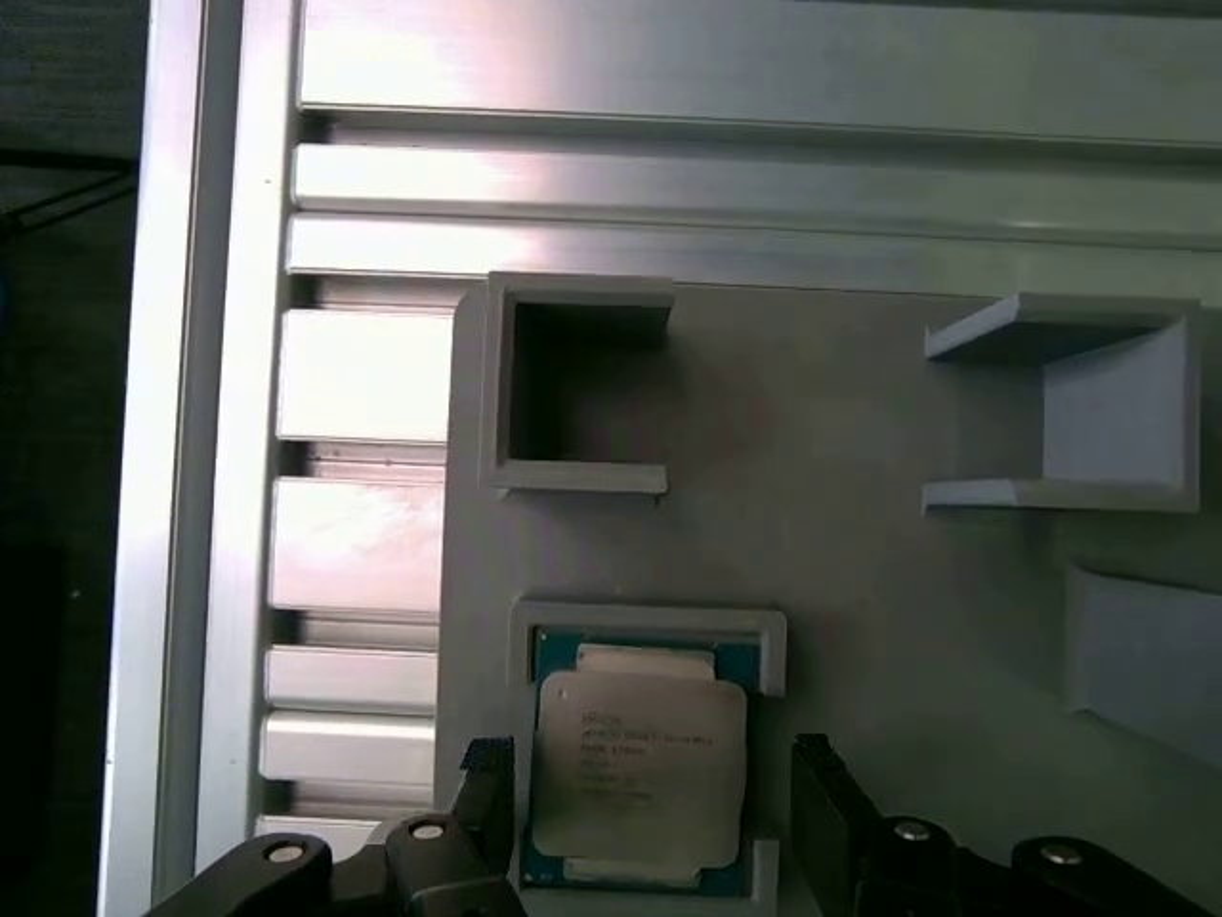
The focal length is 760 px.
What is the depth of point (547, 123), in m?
0.181
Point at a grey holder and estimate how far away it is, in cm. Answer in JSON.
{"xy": [1114, 363], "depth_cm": 14.8}
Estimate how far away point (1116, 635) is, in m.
0.157
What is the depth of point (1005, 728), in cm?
16.9
